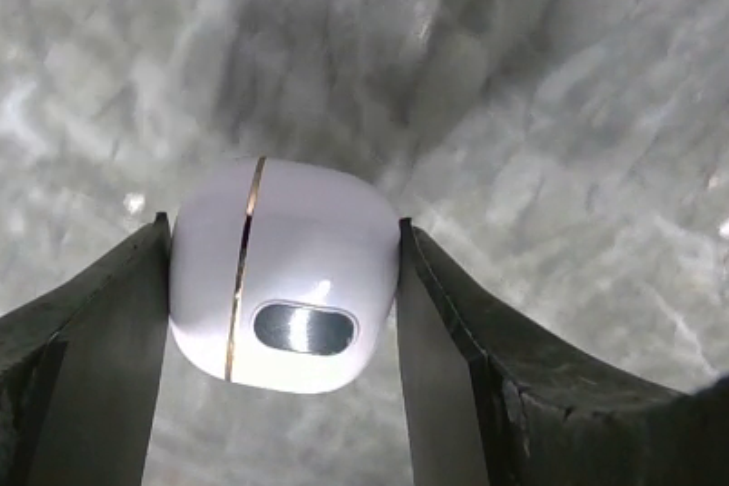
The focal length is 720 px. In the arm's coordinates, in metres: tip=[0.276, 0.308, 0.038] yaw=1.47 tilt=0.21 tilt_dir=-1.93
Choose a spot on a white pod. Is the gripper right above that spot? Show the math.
White pod: at (283, 281)
Spot straight below the gripper: (285, 235)
Gap right in the picture: about 0.005 m
Gap up in the picture: about 0.015 m (measured parallel to the ground, though from here the point appears below the landing spot)
Picture right, in the arm's axes = (cos(yaw), sin(yaw)) = (cos(1.47), sin(1.47)) = (0.101, 0.995)
Picture up, in the arm's axes = (-sin(yaw), cos(yaw)) = (-0.995, 0.101)
Move = gap right * picture right + gap up * picture up = 0.005 * (0.101, 0.995) + 0.015 * (-0.995, 0.101) = (-0.014, 0.006) m
New position = tip + move = (0.276, 0.308) + (-0.014, 0.006) = (0.262, 0.314) m
Distance to move = sqrt((-0.014)^2 + 0.006^2) = 0.015 m
Lined up (within 0.02 m)? 0.015 < 0.02, so yes
